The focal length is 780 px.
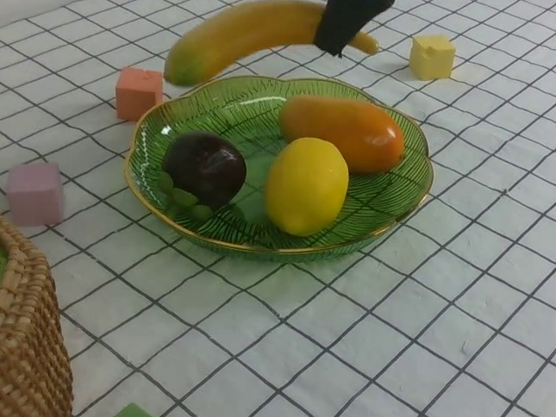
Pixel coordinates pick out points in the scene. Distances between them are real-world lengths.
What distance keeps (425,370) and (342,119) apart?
23.7cm

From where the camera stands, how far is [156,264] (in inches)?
24.03

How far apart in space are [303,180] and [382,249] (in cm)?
9.7

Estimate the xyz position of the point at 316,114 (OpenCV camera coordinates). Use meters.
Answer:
(0.034, -0.082, 0.676)

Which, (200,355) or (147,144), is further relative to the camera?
(147,144)

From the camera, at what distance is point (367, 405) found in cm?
50.6

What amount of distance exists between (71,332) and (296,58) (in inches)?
17.93

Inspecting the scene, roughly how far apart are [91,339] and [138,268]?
0.250ft

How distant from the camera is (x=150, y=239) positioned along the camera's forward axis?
63.4 cm

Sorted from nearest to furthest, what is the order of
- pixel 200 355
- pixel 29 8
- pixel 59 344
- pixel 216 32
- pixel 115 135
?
1. pixel 59 344
2. pixel 200 355
3. pixel 216 32
4. pixel 115 135
5. pixel 29 8

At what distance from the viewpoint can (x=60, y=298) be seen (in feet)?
1.901

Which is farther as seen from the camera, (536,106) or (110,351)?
(536,106)

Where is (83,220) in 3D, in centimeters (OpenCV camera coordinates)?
(-15.8, 1.0, 65.1)

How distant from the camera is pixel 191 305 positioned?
575 mm

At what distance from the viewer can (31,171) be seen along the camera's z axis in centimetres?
63.7

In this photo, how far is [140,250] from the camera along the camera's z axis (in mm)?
623

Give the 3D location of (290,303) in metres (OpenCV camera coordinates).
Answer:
(0.010, 0.071, 0.579)

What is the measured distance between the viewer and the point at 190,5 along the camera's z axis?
994 mm

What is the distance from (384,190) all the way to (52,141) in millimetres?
313

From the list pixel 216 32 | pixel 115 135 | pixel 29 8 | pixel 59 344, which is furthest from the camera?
pixel 29 8

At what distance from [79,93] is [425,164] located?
36.8 centimetres

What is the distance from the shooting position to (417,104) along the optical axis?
820 millimetres
